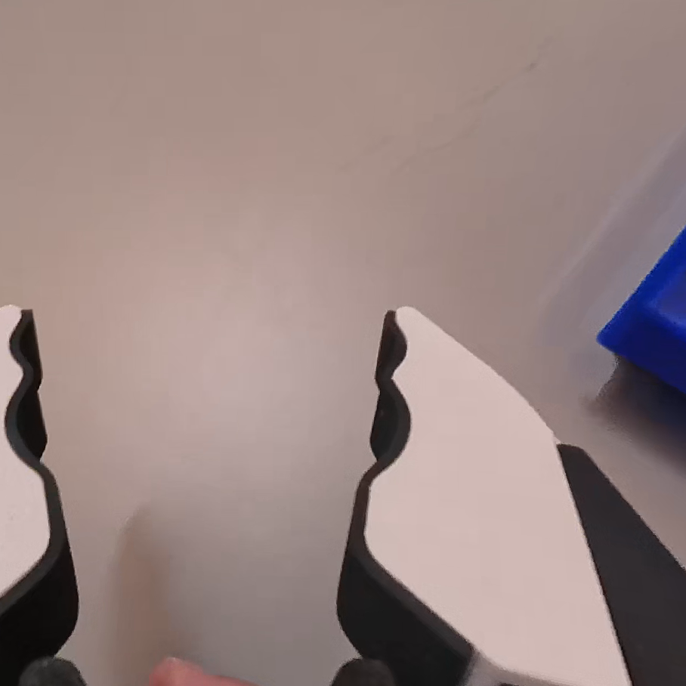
distance from camera to the surface at column 421, row 288?
24.4 cm.
quick check: the surface at column 593, row 391 or the surface at column 653, row 30 closer to cam?
The surface at column 593, row 391.
Compare the depth of the surface at column 378, row 13 and the surface at column 446, row 502; which is closer to the camera?
The surface at column 446, row 502.
Guess how far the bare grey table at pixel column 189, row 89 is from the lens.
27.6 cm.
Which is nearer to the camera, would you say: the surface at column 32, row 411 or the surface at column 368, row 293?
The surface at column 32, row 411.
Kindly provide the distance between the surface at column 446, row 502 and the bare grey table at pixel column 189, row 89.
25.3 cm.
Between the surface at column 421, row 288 and the surface at column 368, row 293, how far is it?
2.0 cm.
